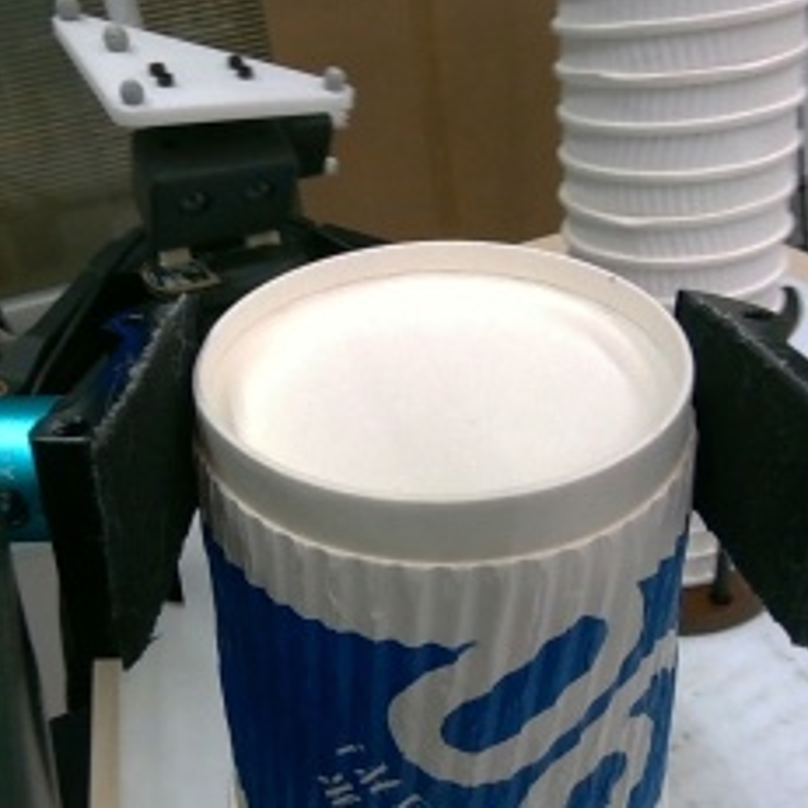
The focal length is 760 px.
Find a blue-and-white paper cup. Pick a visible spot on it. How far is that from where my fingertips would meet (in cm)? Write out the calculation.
Where the fingertips would meet: at (438, 431), depth ≈ 11.2 cm
Blue-and-white paper cup: at (445, 435), depth ≈ 8.6 cm
Forward = object depth − fingertip depth = 8.6 − 11.2 = -2.6 cm
Right of the fingertips ≈ -0.1 cm
Down from the fingertips ≈ -0.1 cm
Straight-line distance = √(forward² + right² + down²) = √((-2.6)² + (-0.1)² + (-0.1)²) = 2.6 cm
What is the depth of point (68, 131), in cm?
235.9
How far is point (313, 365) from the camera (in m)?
0.098
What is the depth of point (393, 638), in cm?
7.9
